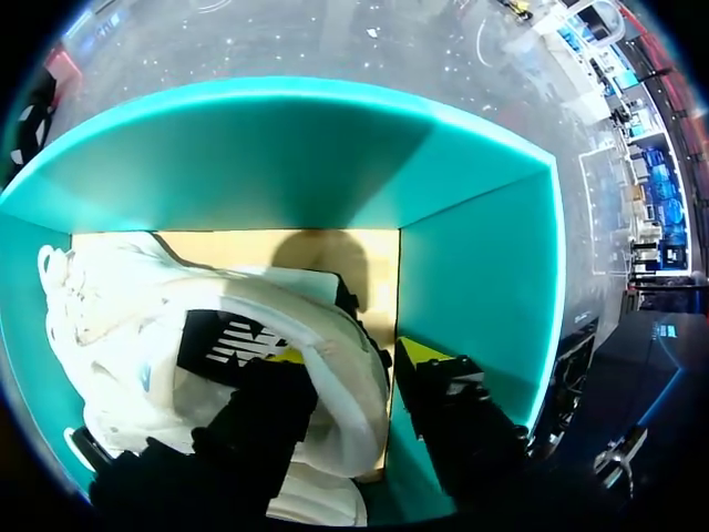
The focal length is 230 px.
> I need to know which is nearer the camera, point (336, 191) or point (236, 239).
point (336, 191)
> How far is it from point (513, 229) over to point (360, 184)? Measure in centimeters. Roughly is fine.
6 cm
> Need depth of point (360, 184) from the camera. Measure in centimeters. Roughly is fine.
9 cm
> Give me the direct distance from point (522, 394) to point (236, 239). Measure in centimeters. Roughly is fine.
19 cm
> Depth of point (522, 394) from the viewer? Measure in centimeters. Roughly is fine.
6 cm
